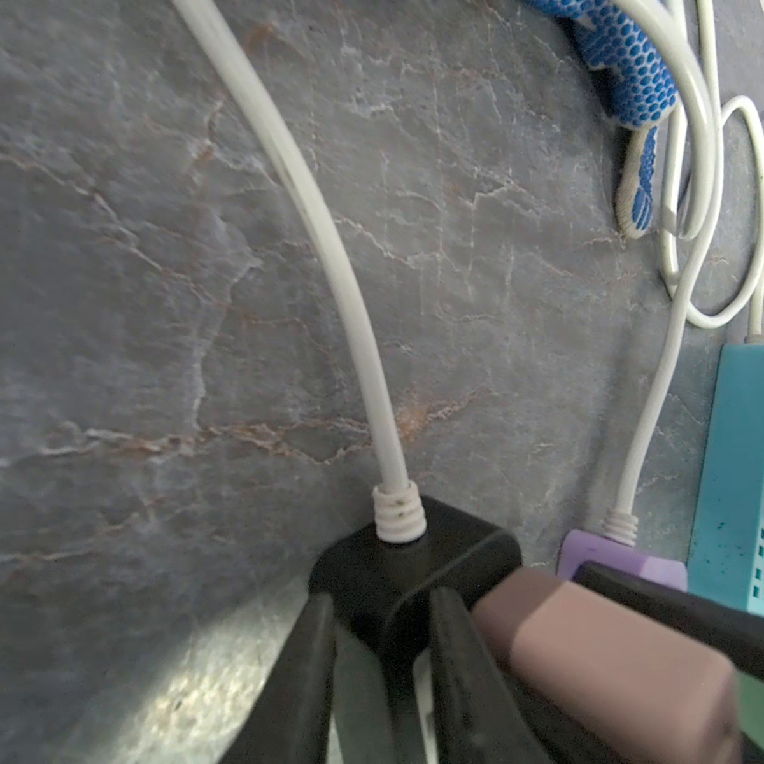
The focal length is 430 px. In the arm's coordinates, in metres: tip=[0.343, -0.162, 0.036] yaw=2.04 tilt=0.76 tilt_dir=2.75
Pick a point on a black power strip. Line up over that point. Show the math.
Black power strip: at (414, 562)
Going straight down, the gripper lands at: (369, 624)
Gap right in the picture ≈ 0.014 m
Gap up in the picture ≈ 0.008 m
Picture right, in the arm's axes = (cos(yaw), sin(yaw)) = (cos(2.04), sin(2.04)) = (-0.452, 0.892)
Picture up, in the arm's axes = (-sin(yaw), cos(yaw)) = (-0.892, -0.452)
Move = gap right * picture right + gap up * picture up = 0.014 * (-0.452, 0.892) + 0.008 * (-0.892, -0.452) = (-0.013, 0.009) m
Target = tip + move = (0.343, -0.162) + (-0.013, 0.009) = (0.330, -0.153) m
Distance to move = sqrt((-0.013)^2 + 0.009^2) = 0.016 m
Lined up before moving (within 0.02 m)? 0.016 < 0.02, so yes
